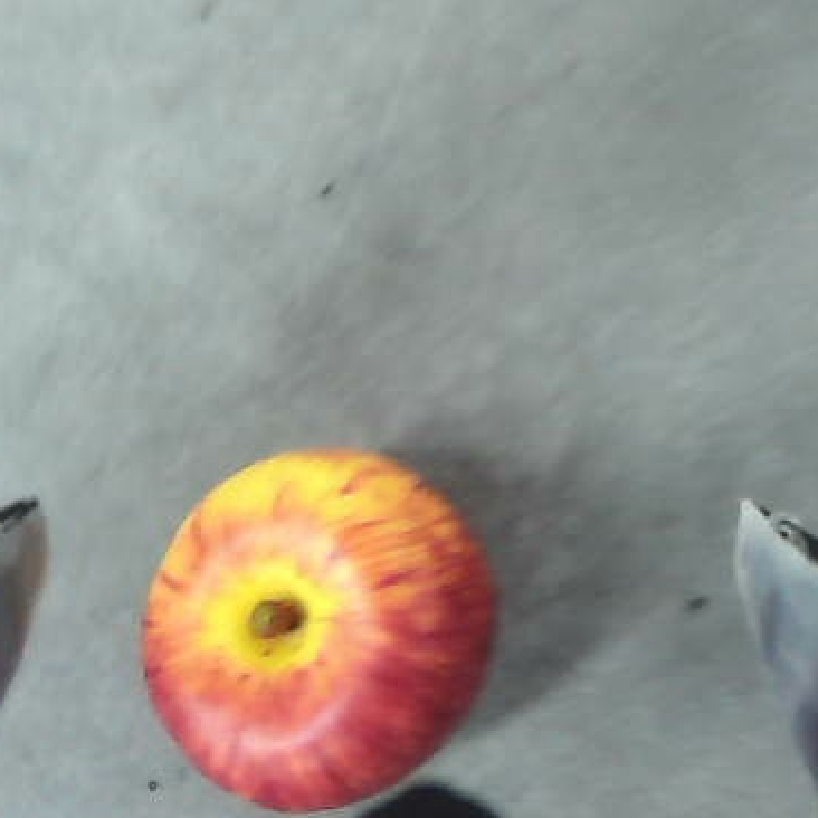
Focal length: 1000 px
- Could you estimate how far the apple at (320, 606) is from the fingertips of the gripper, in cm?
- Roughly 6.6 cm
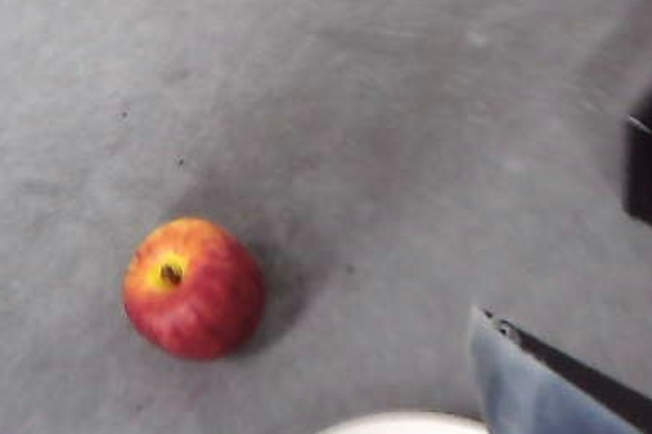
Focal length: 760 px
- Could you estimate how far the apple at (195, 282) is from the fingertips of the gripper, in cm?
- Roughly 24.6 cm
